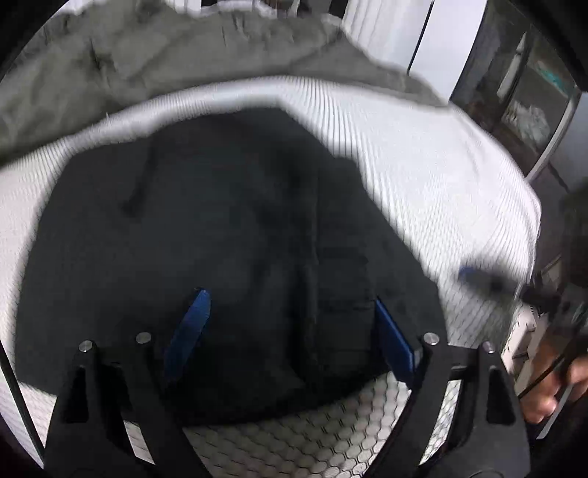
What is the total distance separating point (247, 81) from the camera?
362mm

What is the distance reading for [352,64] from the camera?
418 mm

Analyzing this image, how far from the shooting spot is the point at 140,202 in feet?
0.546

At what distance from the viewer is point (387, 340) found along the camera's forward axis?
83 mm

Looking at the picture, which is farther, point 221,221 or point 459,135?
point 459,135

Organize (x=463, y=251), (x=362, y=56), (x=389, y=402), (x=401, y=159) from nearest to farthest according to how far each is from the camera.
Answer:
(x=389, y=402) < (x=463, y=251) < (x=401, y=159) < (x=362, y=56)

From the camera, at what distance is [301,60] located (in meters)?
0.399

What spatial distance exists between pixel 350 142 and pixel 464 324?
0.295 m

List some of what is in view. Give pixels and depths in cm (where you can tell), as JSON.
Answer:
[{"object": "folded black fabric pants", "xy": [228, 257]}, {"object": "rumpled grey blanket", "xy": [147, 70], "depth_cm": 29.4}]

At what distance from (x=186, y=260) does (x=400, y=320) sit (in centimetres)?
13.5

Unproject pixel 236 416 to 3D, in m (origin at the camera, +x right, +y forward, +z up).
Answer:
(-0.029, 0.095, -0.103)

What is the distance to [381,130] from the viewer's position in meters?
0.368

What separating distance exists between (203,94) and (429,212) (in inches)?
16.57

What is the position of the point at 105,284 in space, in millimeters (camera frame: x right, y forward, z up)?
(-131, 122, -37)

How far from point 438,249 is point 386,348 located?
0.200m

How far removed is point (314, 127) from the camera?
0.329 metres

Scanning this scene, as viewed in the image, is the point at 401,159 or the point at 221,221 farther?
the point at 401,159

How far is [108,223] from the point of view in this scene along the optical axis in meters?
0.149
